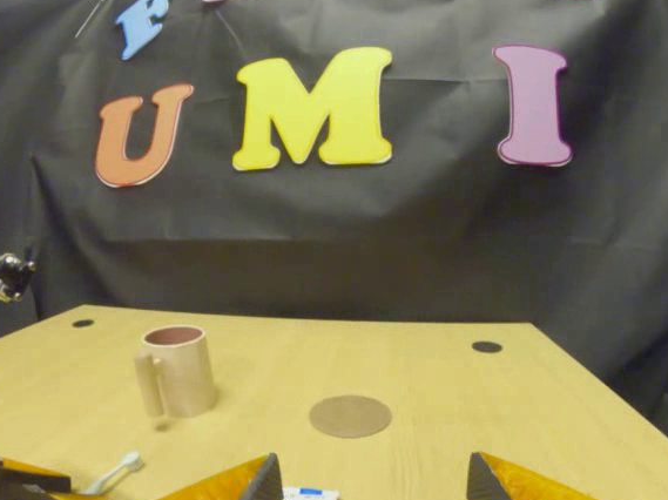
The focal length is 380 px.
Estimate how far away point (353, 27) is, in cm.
67.7
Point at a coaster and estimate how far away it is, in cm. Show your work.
Location: (350, 416)
Endpoints: (310, 417), (391, 417)
Size in pixels = 391 - 310 = 81 px
Actual size: about 8.9 cm
Distance = focal length * actual size / size in pixels = 380 * 8.9 / 81 = 41.8 cm
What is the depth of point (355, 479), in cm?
29.0
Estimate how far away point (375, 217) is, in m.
0.752
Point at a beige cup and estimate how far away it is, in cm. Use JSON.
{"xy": [173, 363], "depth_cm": 34.7}
